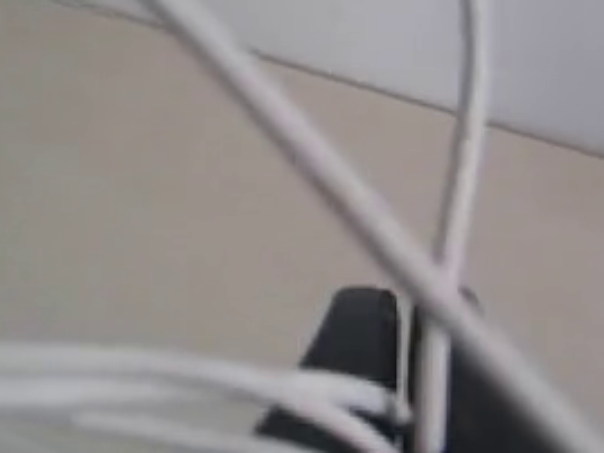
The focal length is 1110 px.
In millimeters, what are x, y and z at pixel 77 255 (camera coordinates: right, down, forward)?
(-105, 13, 546)

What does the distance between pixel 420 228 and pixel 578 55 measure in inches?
4.43

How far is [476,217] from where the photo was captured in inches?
20.99

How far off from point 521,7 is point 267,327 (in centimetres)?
18.9

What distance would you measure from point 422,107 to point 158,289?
0.561 ft

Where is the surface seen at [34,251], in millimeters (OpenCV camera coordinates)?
(-126, 10, 552)

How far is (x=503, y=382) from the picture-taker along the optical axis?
0.098m

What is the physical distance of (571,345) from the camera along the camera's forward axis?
47.9cm

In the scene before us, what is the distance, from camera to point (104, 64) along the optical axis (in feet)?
2.110

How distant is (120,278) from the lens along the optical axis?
53.4 cm

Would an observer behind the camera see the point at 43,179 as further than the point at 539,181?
Yes

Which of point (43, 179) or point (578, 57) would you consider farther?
point (43, 179)

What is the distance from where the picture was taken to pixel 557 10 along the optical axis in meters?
0.503

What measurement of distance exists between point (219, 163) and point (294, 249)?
0.074 meters

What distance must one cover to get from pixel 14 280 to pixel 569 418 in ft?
0.851

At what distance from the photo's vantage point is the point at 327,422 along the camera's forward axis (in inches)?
3.58

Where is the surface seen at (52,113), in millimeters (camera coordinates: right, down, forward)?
(-135, -62, 618)

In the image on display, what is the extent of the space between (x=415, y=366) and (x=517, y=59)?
0.456 m

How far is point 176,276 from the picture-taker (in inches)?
20.90

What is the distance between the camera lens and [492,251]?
0.518m
